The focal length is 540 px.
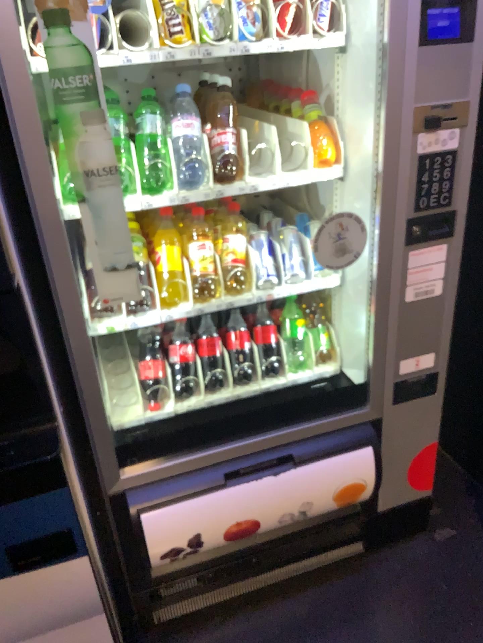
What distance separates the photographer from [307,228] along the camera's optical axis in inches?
55.8

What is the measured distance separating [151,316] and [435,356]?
71cm

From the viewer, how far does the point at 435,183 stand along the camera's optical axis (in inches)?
44.3

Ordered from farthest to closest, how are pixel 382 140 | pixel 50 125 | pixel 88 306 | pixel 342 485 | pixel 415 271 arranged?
pixel 342 485 → pixel 415 271 → pixel 88 306 → pixel 382 140 → pixel 50 125

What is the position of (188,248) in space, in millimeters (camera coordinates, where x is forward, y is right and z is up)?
(1291, -123, 156)

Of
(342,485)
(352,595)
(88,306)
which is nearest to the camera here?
(88,306)

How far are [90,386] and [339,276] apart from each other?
66 centimetres

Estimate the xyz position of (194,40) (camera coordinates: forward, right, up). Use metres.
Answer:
(1.06, -0.09, 0.53)

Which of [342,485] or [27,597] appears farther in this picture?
[342,485]

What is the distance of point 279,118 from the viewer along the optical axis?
132 centimetres

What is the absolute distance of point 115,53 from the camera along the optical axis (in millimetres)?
994

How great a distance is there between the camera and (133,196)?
3.90 feet

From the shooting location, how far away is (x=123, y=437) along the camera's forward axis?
1.23 metres

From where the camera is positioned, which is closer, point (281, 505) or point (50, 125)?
point (50, 125)

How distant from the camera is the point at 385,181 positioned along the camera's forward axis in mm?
1087

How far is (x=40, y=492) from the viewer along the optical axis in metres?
1.01

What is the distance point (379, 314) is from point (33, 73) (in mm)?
846

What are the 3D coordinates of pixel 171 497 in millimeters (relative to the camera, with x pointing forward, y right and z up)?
(1207, -154, -406)

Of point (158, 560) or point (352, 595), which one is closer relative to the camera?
point (158, 560)

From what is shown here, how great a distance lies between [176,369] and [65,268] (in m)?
0.55

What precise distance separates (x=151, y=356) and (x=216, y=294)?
0.39m

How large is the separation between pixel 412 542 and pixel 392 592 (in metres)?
0.19

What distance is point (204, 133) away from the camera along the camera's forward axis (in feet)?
3.91
